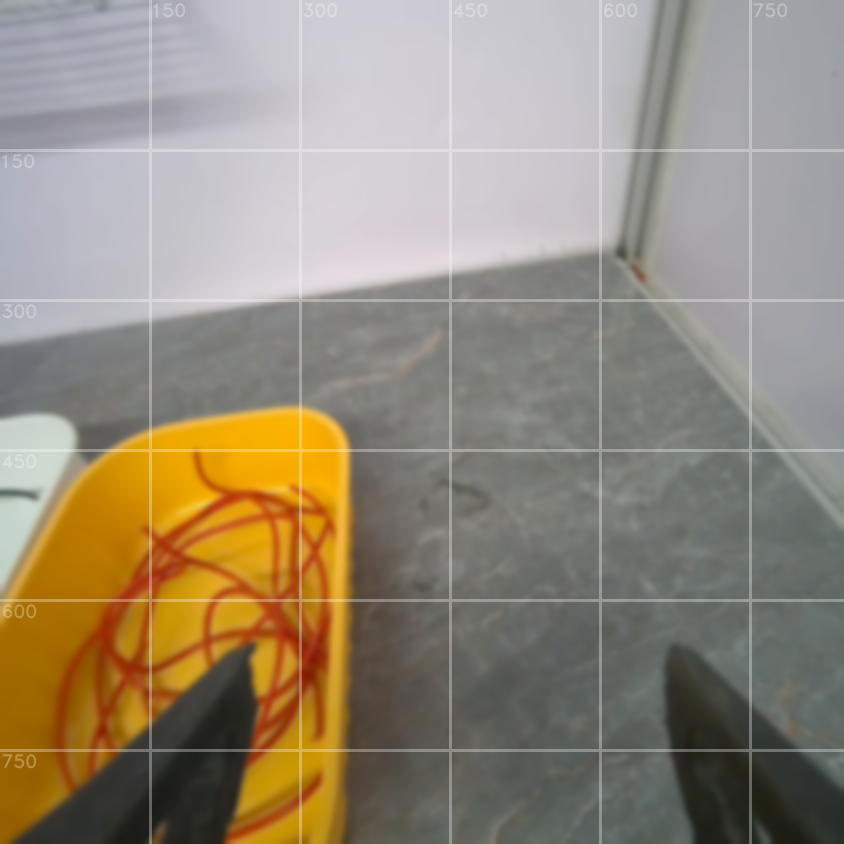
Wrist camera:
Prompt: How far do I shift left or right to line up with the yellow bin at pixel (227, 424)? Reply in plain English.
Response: Looks like 14.6cm to the left.

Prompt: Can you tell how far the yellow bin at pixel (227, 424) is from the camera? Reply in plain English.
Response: That's 30.6cm.

